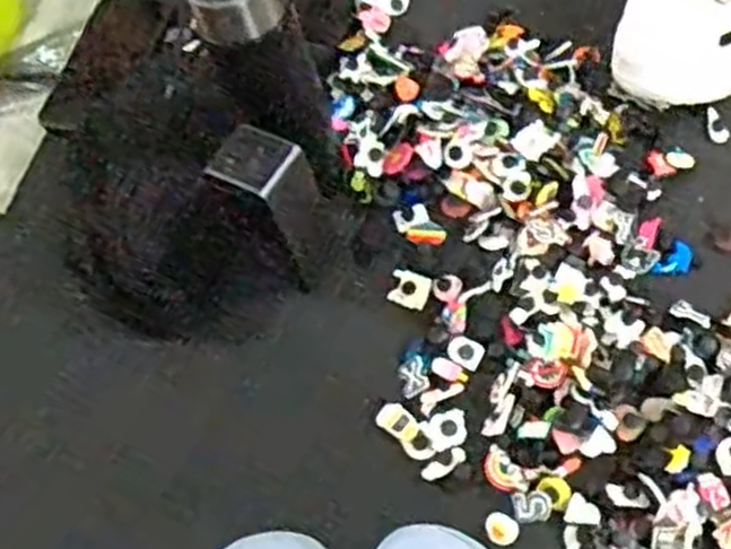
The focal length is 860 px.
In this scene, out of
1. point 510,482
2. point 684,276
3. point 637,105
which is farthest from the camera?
point 637,105

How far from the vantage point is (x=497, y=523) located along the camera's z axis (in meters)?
0.550

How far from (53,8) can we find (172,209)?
0.427 meters

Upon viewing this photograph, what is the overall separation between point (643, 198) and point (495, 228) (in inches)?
4.59

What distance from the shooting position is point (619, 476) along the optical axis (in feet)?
1.793

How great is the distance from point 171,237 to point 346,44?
236 mm

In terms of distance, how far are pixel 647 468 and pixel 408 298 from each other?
21.9 cm

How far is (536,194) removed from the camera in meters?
0.667

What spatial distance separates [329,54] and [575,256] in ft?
0.967

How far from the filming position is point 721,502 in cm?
52.1

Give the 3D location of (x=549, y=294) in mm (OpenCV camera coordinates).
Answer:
(136, 15, 623)

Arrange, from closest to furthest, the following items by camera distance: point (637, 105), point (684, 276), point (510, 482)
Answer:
point (510, 482), point (684, 276), point (637, 105)

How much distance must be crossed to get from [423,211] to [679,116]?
8.86 inches

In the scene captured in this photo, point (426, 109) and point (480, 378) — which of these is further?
point (426, 109)

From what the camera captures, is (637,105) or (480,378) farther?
(637,105)

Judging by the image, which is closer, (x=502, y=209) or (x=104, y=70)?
(x=502, y=209)

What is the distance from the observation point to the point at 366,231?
2.285 feet

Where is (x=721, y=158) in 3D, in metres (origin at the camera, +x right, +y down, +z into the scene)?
(0.283, -0.092, 0.663)

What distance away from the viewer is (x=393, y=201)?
701 mm

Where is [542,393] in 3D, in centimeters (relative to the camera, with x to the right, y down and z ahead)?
(12.2, 8.2, 57.8)

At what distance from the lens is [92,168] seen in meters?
0.744

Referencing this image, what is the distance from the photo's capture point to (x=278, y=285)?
69.3cm

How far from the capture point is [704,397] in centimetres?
55.1
